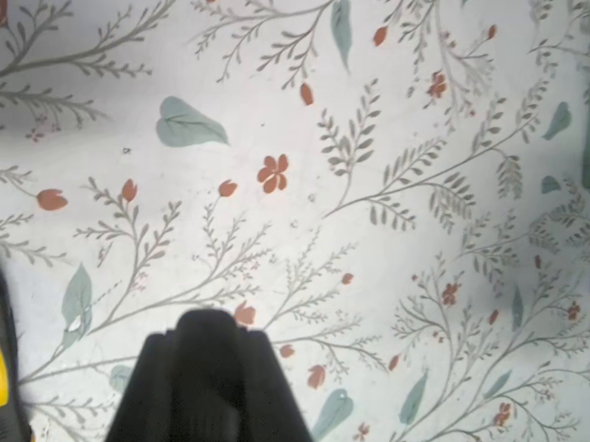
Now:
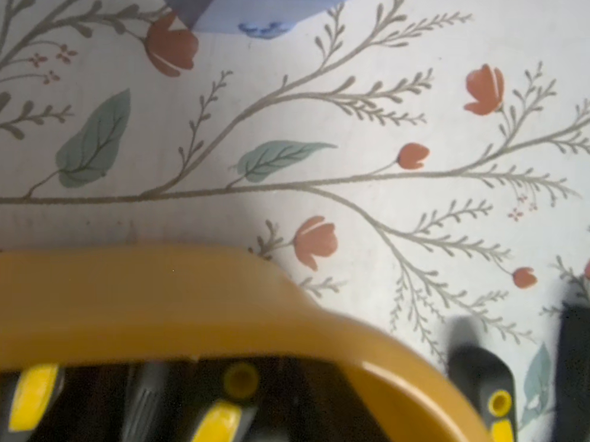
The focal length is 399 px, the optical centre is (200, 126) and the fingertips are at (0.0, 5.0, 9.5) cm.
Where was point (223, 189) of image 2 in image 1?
out of view
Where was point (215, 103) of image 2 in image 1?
out of view
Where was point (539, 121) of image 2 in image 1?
[55, 40]
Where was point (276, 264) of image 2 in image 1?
out of view
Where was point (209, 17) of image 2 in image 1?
out of view
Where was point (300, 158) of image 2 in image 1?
out of view
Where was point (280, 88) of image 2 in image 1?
out of view
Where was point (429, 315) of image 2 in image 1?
out of view
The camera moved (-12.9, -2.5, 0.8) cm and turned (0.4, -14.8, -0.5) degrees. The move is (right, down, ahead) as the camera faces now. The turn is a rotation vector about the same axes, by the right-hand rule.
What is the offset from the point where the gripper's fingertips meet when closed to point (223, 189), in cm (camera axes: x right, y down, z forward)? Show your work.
In image 1: out of view, so can't triangulate
Estimated depth ≈ 12.3 cm
Right of the camera = (x - centre x) × depth / focal length = (223 - 200) × 12.3 / 399 = 0.7 cm
Down from the camera = (y - centre y) × depth / focal length = (189 - 126) × 12.3 / 399 = 1.9 cm
From the fingertips = (right, down, depth) - fingertips = (0.7, 1.9, 12.3) - (0.0, 5.0, 9.5) = (0.7, -3.1, 2.8) cm
Is that point where the fingertips would close? no
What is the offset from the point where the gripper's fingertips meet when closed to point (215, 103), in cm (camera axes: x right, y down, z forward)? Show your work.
In image 1: out of view, so can't triangulate
Estimated depth ≈ 12.1 cm
Right of the camera = (x - centre x) × depth / focal length = (215 - 200) × 12.1 / 399 = 0.5 cm
Down from the camera = (y - centre y) × depth / focal length = (103 - 126) × 12.1 / 399 = -0.7 cm
From the fingertips = (right, down, depth) - fingertips = (0.5, -0.7, 12.1) - (0.0, 5.0, 9.5) = (0.5, -5.7, 2.6) cm
Is that point where the fingertips would close? no
